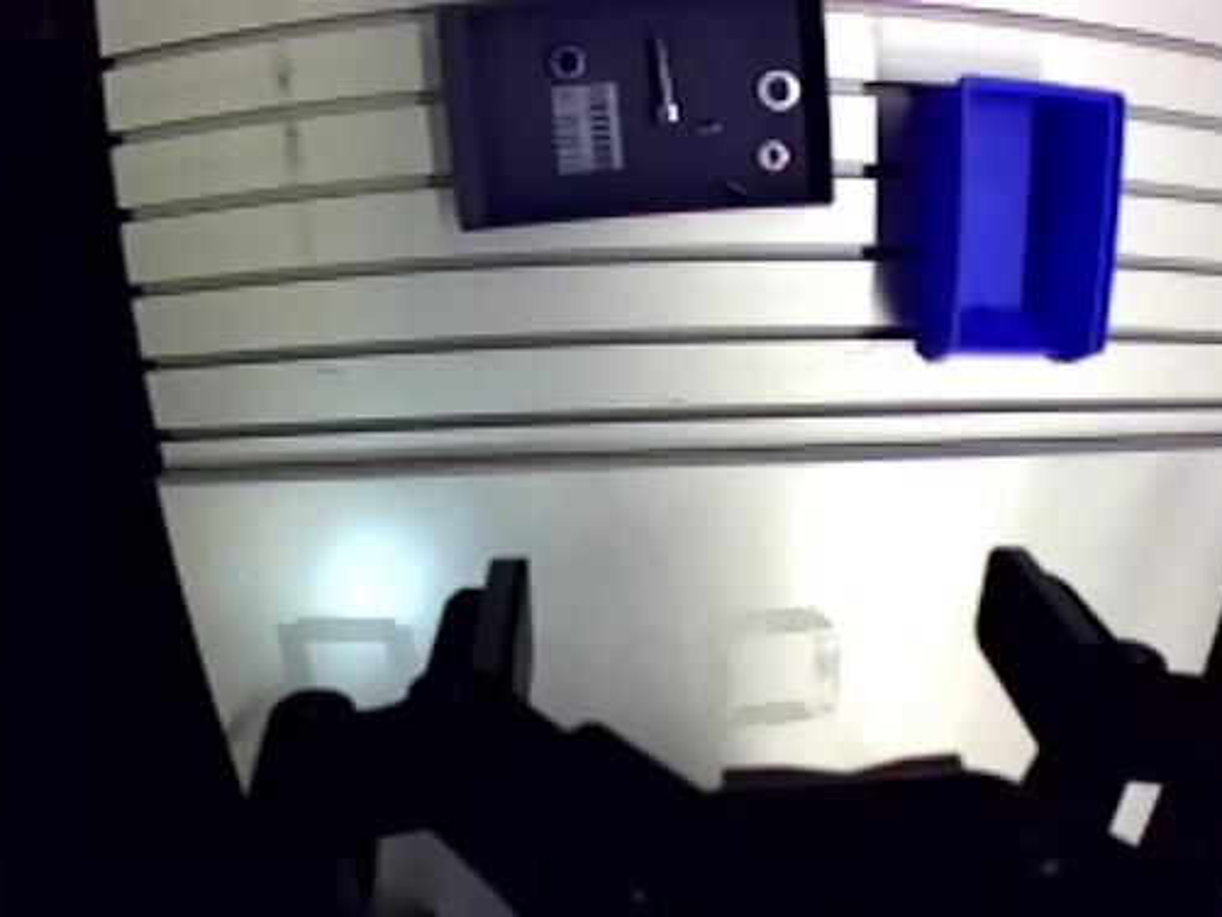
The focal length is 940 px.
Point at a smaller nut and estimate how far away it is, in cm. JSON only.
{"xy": [562, 54], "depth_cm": 48.0}
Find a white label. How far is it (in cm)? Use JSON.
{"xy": [586, 115], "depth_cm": 50.0}
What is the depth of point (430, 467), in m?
0.586
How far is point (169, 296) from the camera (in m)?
0.546
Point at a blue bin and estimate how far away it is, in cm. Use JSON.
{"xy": [923, 218], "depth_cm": 51.3}
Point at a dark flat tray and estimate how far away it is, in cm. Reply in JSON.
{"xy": [503, 179], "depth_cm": 51.4}
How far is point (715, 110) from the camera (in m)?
0.499
